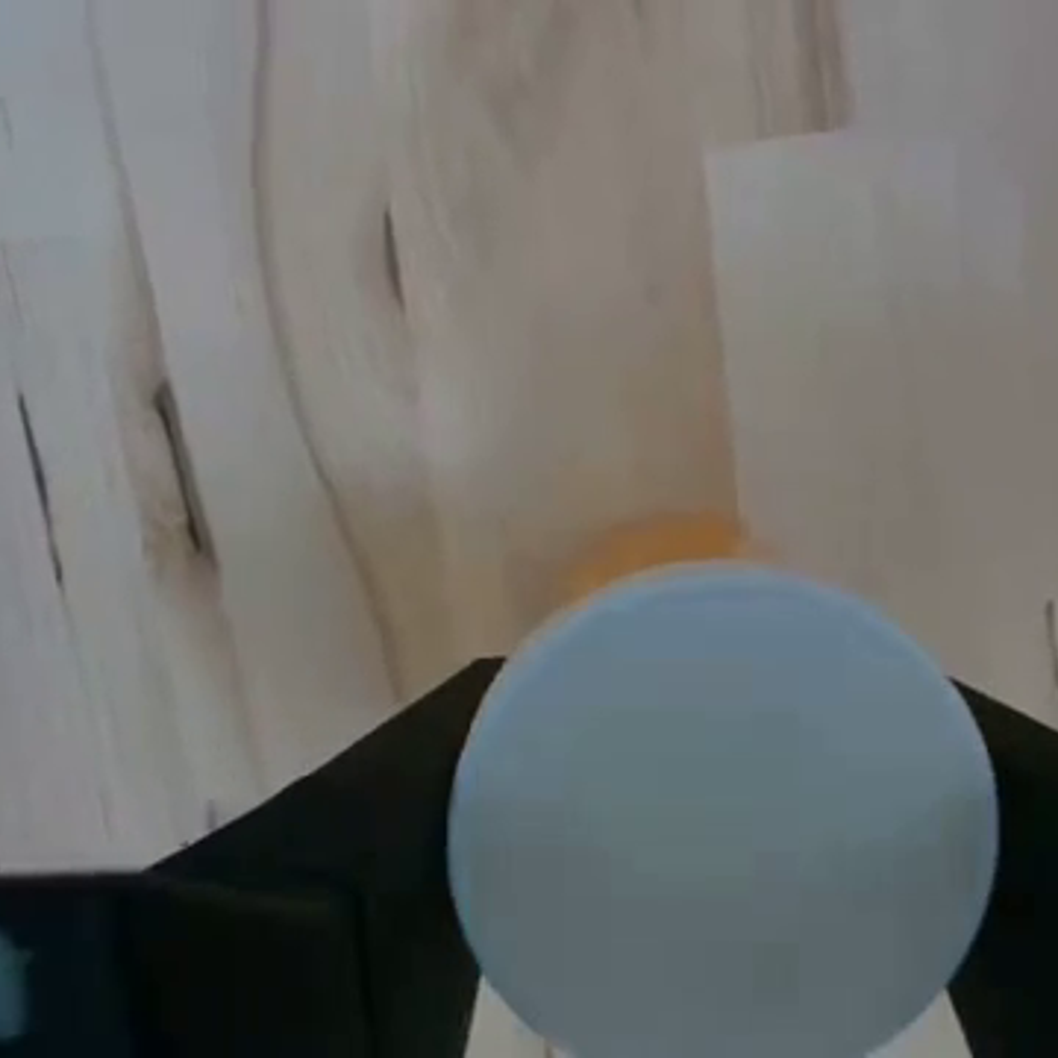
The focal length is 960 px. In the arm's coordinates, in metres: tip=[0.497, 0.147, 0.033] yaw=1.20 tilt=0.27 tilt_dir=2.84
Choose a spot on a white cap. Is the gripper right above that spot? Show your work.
White cap: pixel (724, 809)
Spot straight below the gripper: (706, 705)
Offset right in the picture ≈ -0.001 m
Offset up in the picture ≈ 0.001 m
Picture right, in the arm's axes = (cos(yaw), sin(yaw)) = (cos(1.20), sin(1.20)) = (0.362, 0.932)
Picture up, in the arm's axes = (-sin(yaw), cos(yaw)) = (-0.932, 0.362)
Move = offset right × picture right + offset up × picture up = -0.001 × (0.362, 0.932) + 0.001 × (-0.932, 0.362) = (-0.001, -0.001) m
Goal = tip + move = (0.497, 0.147) + (-0.001, -0.001) = (0.496, 0.146) m
Length of the move = √((-0.001)² + (-0.001)²) = 0.001 m
Lined up (within 0.02 m)? 0.001 < 0.02, so yes
